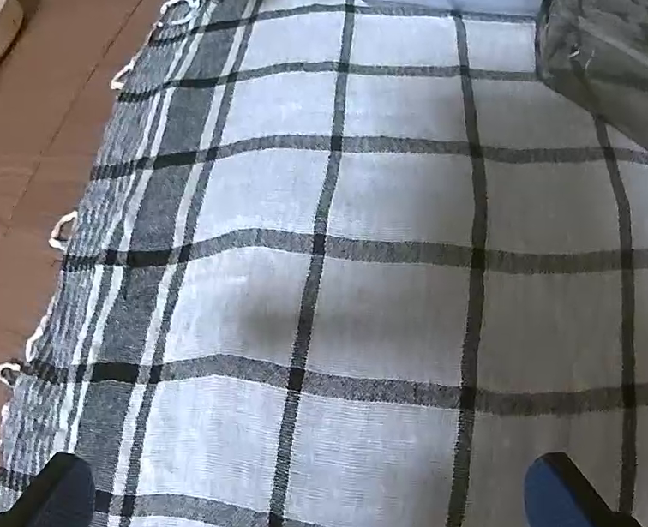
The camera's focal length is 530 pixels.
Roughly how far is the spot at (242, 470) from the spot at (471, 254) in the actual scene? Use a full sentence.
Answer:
Taking depth into account, the spot at (242, 470) and the spot at (471, 254) are 0.116 m apart.
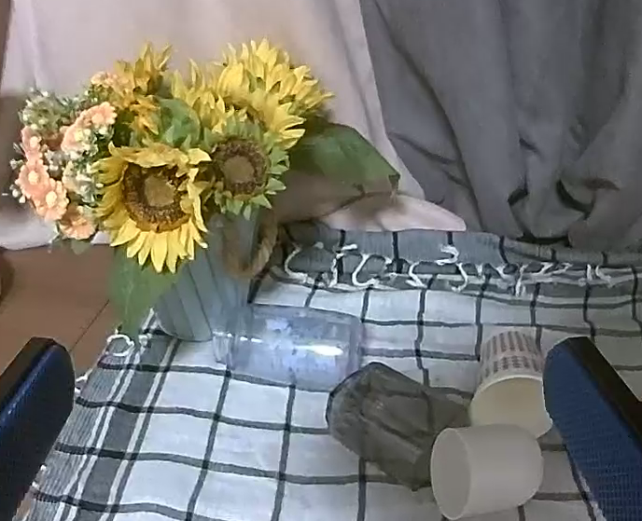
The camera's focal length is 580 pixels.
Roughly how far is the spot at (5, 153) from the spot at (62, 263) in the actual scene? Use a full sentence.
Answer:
Taking depth into account, the spot at (5, 153) and the spot at (62, 263) are 0.179 m apart.
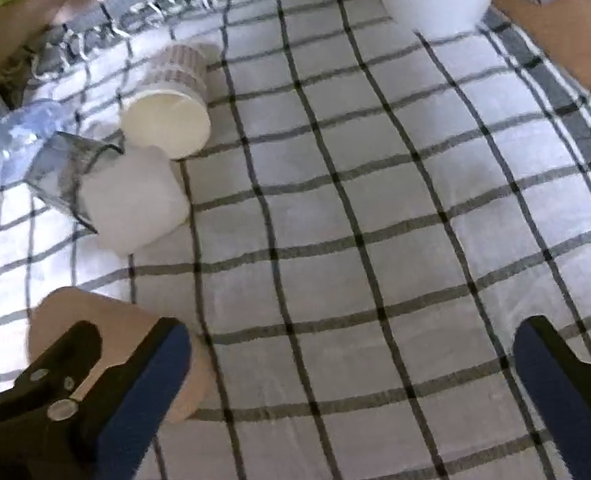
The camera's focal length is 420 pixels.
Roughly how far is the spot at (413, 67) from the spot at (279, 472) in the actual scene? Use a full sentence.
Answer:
Taking depth into account, the spot at (413, 67) and the spot at (279, 472) are 0.327 m apart.
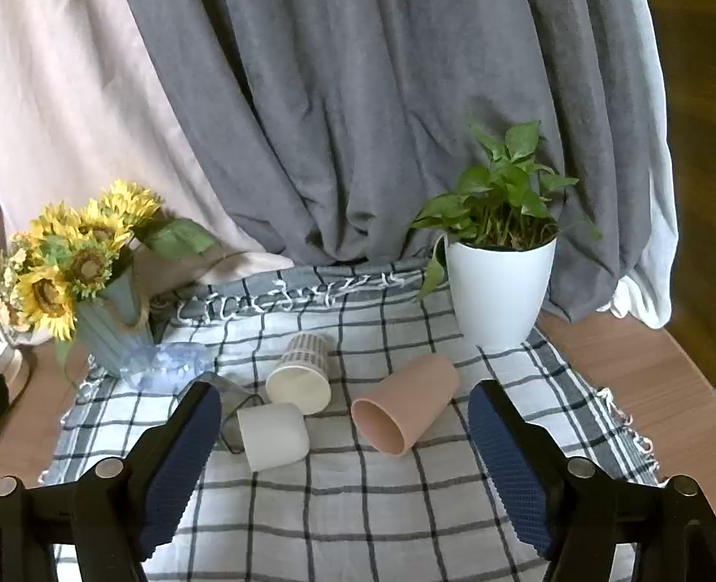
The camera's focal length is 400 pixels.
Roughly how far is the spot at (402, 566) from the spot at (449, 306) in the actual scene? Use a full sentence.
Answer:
Taking depth into account, the spot at (402, 566) and the spot at (449, 306) are 0.384 m apart.
